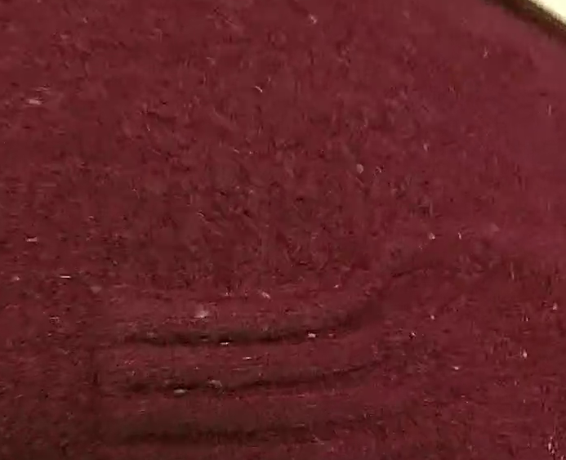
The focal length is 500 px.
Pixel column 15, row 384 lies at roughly 82 mm from the camera.
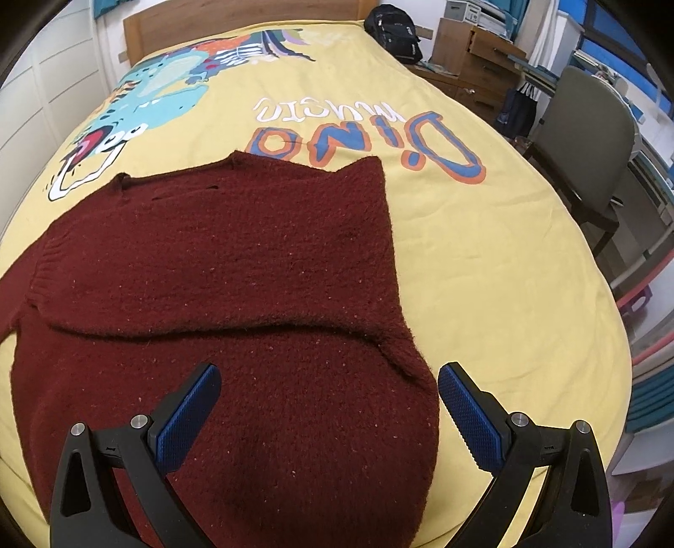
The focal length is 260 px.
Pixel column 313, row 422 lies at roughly 155 mm from the camera.
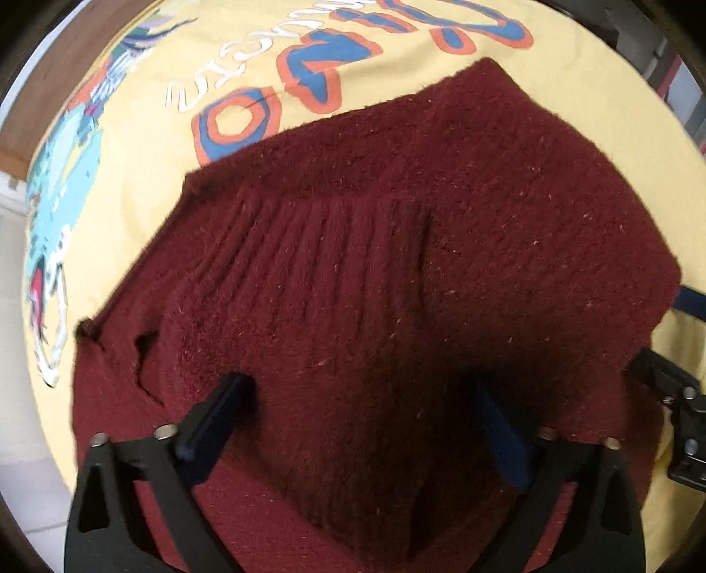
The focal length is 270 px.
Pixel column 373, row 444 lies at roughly 85 mm from the camera.
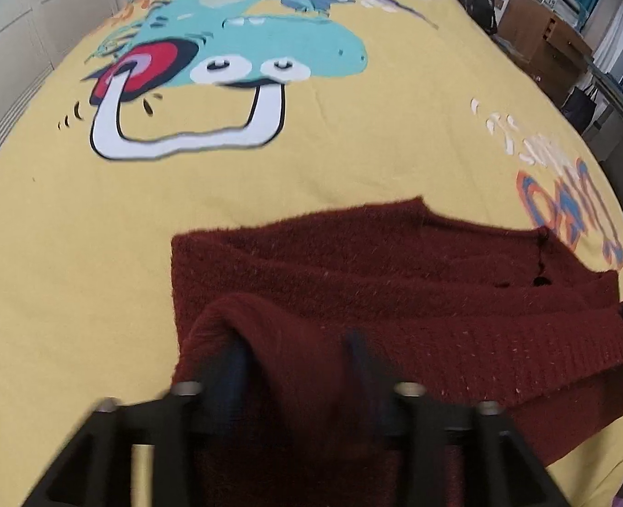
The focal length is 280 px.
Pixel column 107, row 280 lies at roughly 178 mm from the camera.
